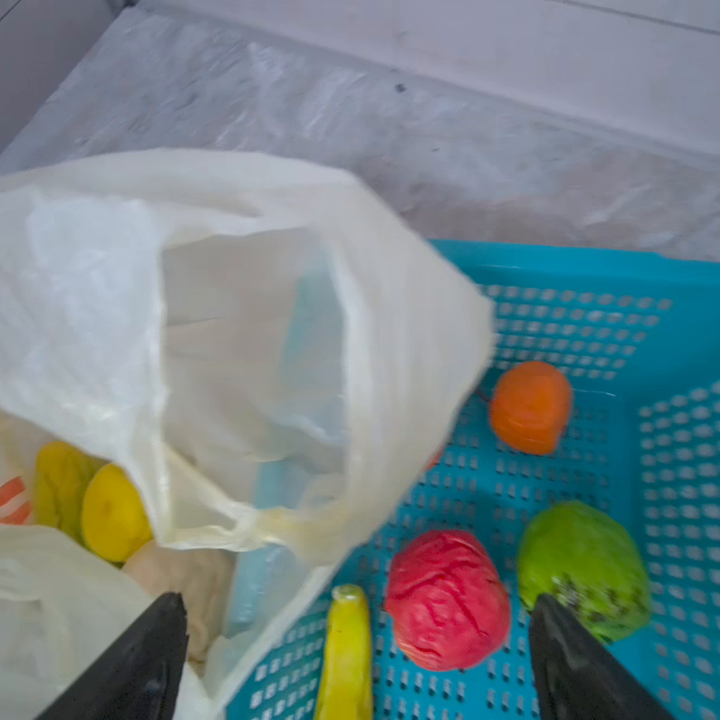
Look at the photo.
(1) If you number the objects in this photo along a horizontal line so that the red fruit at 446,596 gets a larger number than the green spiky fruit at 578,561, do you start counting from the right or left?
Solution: Right.
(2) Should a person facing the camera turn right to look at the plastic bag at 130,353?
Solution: Yes.
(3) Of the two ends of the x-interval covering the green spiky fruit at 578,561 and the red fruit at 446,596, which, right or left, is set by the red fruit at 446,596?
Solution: Left.
